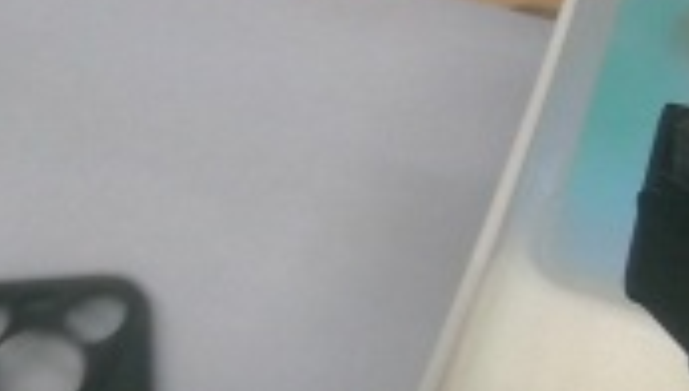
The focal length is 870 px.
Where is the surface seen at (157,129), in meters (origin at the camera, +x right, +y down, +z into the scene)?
(-0.071, -0.025, 0.325)

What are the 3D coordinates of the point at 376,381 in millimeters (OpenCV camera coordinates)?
(8, 53, 264)

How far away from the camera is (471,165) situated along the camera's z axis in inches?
12.81

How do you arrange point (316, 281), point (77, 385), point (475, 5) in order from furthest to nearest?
point (475, 5) → point (316, 281) → point (77, 385)

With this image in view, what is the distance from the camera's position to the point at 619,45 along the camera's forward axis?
0.27 meters

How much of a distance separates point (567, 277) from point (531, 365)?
0.110 feet

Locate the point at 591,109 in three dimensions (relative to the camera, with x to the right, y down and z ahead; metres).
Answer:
(0.072, -0.026, 0.275)

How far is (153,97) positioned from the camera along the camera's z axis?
13.23 inches

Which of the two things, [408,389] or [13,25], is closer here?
[408,389]

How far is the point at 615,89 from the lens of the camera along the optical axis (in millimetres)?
272

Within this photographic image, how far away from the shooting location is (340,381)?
0.862 ft

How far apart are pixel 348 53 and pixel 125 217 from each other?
12.3 centimetres

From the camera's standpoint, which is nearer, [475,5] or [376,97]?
[376,97]

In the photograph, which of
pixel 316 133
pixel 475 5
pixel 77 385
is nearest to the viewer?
pixel 77 385

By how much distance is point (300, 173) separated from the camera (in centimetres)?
31.7

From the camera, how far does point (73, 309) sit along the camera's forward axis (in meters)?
0.26

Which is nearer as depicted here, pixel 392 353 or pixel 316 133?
pixel 392 353

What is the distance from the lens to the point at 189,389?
0.26m

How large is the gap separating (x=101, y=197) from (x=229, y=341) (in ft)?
0.24

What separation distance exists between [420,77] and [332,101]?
3.9cm

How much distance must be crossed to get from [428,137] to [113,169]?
0.384ft

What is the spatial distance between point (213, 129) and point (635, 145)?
14.4 centimetres

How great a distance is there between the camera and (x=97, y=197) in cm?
30.0
